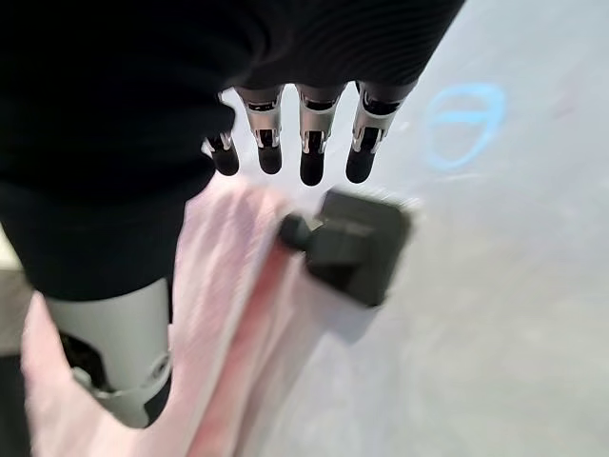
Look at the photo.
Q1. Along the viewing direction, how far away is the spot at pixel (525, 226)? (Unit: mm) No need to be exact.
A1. Roughly 157 mm

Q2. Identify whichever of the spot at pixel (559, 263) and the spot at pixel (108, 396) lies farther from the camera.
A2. The spot at pixel (559, 263)

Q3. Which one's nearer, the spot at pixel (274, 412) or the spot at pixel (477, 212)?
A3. The spot at pixel (477, 212)

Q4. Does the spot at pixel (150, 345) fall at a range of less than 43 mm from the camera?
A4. Nope

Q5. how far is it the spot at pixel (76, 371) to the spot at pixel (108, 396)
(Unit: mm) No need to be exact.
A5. Roughly 10 mm

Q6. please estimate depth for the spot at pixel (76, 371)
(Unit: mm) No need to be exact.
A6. Roughly 69 mm

